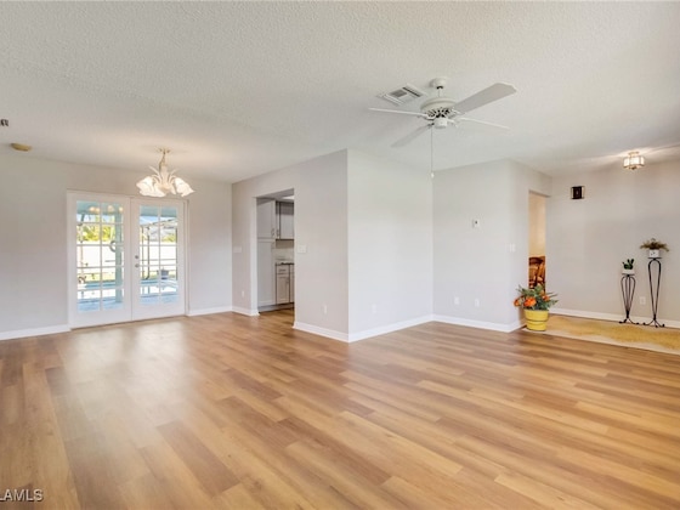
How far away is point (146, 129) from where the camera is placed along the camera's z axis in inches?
154

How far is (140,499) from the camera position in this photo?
1.73 metres

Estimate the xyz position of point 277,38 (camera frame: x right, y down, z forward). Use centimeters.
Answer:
(-39, -135, 220)

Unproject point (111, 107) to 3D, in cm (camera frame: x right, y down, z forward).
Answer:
(-211, -136, 330)

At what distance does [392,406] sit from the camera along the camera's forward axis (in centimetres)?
273

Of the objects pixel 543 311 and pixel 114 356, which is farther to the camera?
pixel 543 311

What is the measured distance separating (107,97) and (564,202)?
696cm

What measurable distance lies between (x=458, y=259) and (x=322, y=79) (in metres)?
3.86

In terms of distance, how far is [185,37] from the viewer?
2195mm

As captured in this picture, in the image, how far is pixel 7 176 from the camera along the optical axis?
16.4ft

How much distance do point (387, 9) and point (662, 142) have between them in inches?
174

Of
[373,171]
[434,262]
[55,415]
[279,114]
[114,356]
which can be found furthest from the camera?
[434,262]

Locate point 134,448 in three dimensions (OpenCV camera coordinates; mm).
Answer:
(-1261, 1190, 2190)

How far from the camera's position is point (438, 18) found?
6.59ft

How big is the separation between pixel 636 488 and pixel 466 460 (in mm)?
818

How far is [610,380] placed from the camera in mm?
3171

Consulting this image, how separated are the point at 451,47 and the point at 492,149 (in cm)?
265

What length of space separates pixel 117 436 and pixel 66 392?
1145 mm

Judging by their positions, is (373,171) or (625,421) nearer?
(625,421)

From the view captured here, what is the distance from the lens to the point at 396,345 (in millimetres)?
4479

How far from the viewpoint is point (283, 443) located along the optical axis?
222 cm

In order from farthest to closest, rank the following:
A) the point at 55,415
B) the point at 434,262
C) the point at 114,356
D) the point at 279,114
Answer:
the point at 434,262 → the point at 114,356 → the point at 279,114 → the point at 55,415
